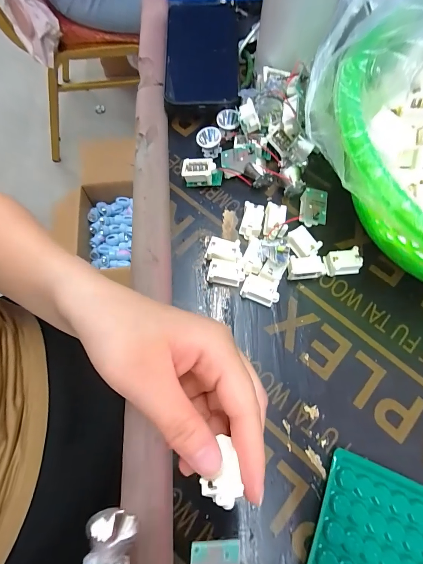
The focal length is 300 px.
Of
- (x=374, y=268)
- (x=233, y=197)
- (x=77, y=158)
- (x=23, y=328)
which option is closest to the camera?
(x=374, y=268)

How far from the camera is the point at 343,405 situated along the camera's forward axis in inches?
8.56

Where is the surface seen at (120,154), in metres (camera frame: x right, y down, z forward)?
(-0.430, -0.604, 1.429)

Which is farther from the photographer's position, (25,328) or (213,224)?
(25,328)

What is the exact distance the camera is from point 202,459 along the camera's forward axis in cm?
14.0

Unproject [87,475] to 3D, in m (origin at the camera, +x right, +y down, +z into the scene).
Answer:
(-0.110, 0.172, 0.268)

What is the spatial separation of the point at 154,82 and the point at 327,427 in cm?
35.6

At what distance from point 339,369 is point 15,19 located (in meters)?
1.067

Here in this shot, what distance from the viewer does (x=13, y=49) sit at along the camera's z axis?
1.494 m

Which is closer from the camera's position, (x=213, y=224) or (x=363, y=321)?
(x=363, y=321)

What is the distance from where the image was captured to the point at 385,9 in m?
0.184

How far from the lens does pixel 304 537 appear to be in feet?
0.624

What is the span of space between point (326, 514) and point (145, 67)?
16.82 inches

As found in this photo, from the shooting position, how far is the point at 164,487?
0.194 m

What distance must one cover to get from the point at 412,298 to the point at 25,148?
2145 millimetres

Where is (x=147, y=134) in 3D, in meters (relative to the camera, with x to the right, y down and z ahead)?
(-0.061, -0.141, 0.289)

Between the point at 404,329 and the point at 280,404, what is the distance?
0.377 feet

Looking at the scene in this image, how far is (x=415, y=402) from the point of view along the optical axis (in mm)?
217

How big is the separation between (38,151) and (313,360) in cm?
208.8

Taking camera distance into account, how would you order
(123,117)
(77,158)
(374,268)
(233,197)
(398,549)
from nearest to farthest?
(398,549) → (374,268) → (233,197) → (123,117) → (77,158)

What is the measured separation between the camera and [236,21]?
336 millimetres

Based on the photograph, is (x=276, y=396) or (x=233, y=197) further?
(x=233, y=197)

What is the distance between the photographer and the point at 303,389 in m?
0.221
